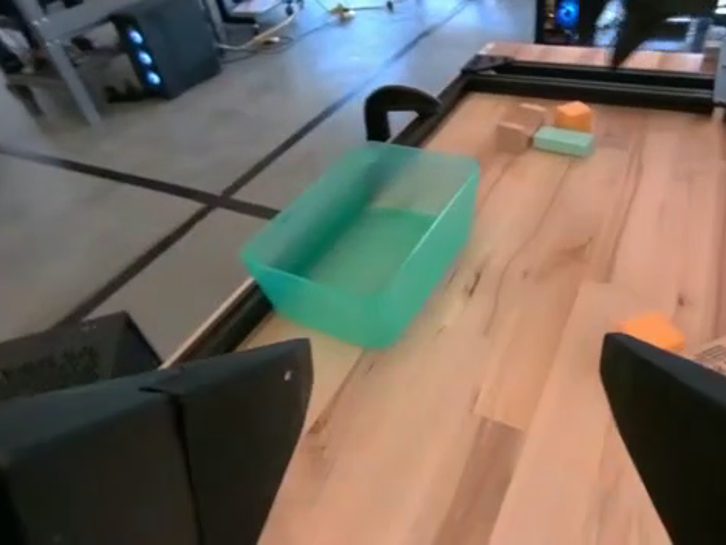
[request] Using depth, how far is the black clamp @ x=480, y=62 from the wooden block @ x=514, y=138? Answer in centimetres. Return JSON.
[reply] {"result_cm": 22.1}
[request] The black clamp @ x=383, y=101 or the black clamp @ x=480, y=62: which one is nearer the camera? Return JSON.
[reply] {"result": "black clamp @ x=383, y=101"}
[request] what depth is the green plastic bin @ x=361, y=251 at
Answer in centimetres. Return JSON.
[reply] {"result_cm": 46.3}
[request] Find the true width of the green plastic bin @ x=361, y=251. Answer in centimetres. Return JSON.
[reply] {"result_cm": 19.9}
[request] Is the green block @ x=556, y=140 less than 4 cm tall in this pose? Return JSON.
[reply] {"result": true}
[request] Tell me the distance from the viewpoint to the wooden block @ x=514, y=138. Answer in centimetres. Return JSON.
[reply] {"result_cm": 55.9}
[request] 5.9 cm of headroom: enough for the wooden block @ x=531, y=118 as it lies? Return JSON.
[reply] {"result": true}
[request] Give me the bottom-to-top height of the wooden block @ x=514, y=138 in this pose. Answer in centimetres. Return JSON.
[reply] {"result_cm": 2.6}
